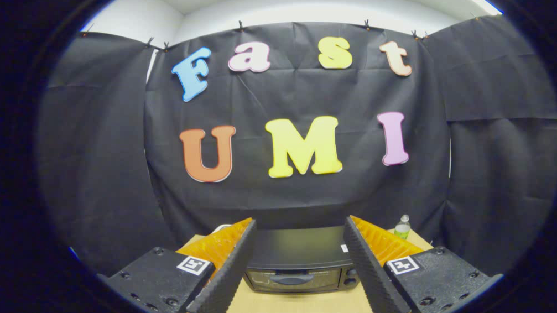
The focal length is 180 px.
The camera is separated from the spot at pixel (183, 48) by eight hundred fifty-eight millimetres.
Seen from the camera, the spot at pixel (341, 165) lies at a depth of eight hundred eleven millimetres.
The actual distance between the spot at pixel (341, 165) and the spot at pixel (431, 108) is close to seven hundred twenty-one millimetres.
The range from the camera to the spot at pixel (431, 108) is seven hundred twenty-six millimetres.
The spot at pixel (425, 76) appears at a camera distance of seven hundred twenty-three millimetres.
